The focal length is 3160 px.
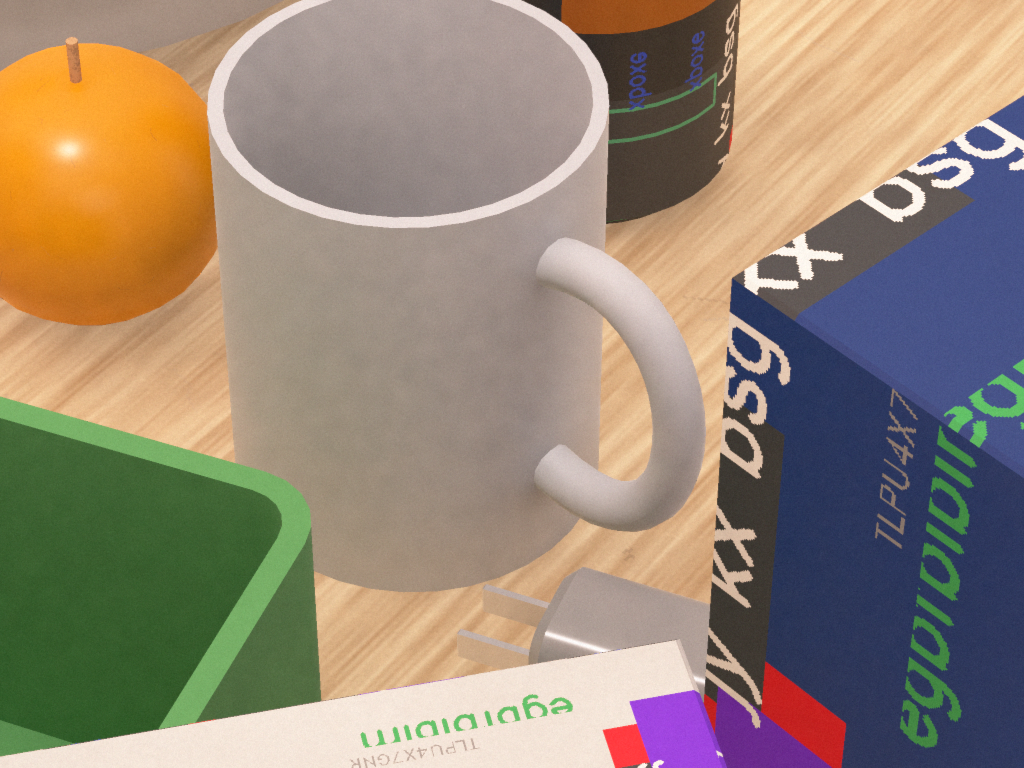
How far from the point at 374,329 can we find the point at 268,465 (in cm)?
5.5

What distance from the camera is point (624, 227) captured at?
28.26 inches

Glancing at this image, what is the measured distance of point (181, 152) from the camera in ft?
2.176

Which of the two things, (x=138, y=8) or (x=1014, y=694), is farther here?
(x=138, y=8)

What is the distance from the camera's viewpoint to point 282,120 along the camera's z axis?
630mm

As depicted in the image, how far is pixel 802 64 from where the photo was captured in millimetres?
762

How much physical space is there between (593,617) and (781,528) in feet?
0.513

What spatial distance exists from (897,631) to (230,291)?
216 millimetres

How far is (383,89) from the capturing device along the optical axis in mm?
639

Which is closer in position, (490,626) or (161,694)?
(161,694)

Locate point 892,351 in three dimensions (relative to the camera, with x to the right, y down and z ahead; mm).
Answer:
(49, -4, 408)

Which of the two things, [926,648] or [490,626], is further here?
[490,626]

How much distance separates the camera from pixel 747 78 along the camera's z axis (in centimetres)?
75.8

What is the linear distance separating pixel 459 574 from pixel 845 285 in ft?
0.747

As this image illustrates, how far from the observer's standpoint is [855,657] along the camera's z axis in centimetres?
44.1

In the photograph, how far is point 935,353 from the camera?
0.408 m

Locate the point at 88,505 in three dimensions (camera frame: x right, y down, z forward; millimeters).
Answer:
(-74, 21, 553)
